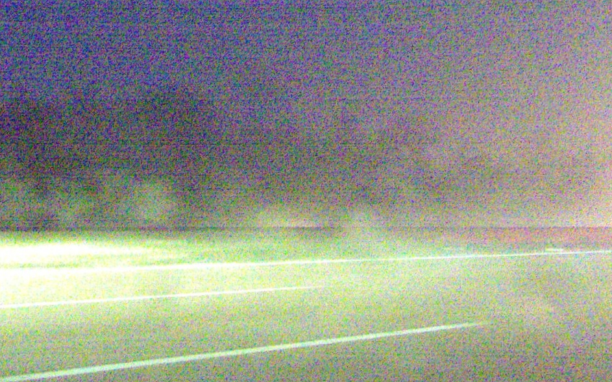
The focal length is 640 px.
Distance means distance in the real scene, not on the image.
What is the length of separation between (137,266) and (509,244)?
1466 centimetres

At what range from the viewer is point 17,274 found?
11.9 m

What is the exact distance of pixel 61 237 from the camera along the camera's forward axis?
13744mm

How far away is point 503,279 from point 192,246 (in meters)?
7.12

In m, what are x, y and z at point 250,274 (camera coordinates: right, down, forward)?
(-1.11, 1.59, 12.56)

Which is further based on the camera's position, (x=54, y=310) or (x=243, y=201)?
(x=243, y=201)

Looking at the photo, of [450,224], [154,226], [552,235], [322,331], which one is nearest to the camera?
[322,331]

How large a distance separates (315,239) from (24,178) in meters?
28.0

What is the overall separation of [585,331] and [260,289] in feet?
15.9

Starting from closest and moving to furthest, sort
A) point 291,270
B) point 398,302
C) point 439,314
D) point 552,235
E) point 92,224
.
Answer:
point 439,314
point 398,302
point 291,270
point 92,224
point 552,235

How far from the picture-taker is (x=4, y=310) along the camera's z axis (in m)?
7.76

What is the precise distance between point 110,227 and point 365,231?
26.9 feet

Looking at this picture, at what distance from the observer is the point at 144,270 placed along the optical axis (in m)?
12.5

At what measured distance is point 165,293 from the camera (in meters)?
9.93

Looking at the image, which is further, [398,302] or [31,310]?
[398,302]

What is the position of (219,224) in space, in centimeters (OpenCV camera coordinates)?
(-226, 82, 1646)

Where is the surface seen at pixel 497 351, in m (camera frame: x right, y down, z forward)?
(1.95, 1.60, 6.99)

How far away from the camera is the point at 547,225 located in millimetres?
25715

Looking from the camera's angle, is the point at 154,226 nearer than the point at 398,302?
No

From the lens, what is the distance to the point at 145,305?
8815 millimetres

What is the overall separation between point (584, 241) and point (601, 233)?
2406 millimetres

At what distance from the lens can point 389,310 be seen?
905 centimetres

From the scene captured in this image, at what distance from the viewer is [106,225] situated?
17.4 meters
